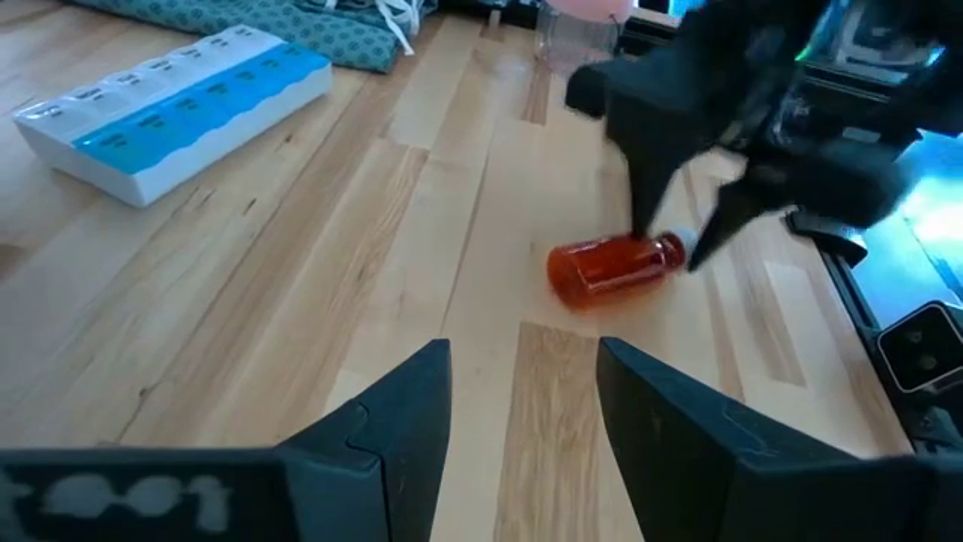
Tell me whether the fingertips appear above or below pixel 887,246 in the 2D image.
below
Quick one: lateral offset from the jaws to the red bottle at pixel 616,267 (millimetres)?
right 70 mm
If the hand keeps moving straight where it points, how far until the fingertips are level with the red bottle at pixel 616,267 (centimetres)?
18.6 cm
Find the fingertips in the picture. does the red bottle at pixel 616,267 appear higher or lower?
higher
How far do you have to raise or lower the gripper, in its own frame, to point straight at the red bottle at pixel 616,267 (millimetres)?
down 41 mm
